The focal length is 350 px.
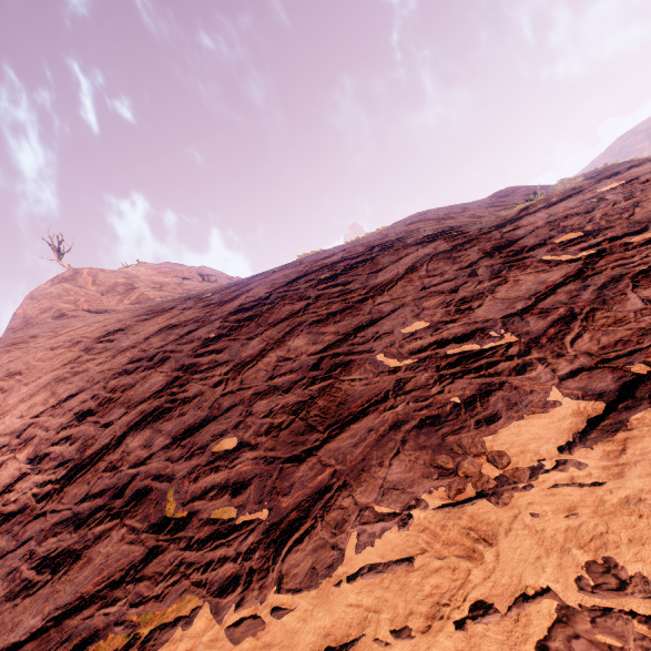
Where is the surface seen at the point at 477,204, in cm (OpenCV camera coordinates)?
(605, -479, 1429)

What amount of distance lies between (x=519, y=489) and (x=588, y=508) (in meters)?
0.38

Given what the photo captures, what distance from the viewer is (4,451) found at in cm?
723

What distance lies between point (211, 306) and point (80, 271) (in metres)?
21.9

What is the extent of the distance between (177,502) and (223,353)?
352 cm

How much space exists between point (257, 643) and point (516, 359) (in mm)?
3038

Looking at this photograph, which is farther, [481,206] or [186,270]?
[186,270]

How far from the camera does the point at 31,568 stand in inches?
157

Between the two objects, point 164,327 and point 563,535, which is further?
point 164,327

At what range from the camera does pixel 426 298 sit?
5799 mm

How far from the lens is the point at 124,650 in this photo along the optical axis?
2.44m

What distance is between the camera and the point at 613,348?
9.54 feet

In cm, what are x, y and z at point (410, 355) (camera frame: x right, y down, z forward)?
(107, 38, 445)

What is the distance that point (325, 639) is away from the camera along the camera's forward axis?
1785 millimetres

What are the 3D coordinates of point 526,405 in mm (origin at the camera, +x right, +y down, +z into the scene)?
(1602, 642, 2813)

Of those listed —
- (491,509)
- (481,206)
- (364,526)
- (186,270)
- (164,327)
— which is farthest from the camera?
(186,270)

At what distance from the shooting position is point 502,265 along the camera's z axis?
5744 mm

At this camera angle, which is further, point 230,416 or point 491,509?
point 230,416

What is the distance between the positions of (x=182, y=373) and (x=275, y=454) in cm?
395

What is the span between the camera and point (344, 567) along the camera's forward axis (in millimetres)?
2180

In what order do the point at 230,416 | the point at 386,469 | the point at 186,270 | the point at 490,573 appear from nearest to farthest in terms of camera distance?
the point at 490,573
the point at 386,469
the point at 230,416
the point at 186,270

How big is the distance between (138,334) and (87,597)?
7.91 meters

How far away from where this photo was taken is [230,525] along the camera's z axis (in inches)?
125
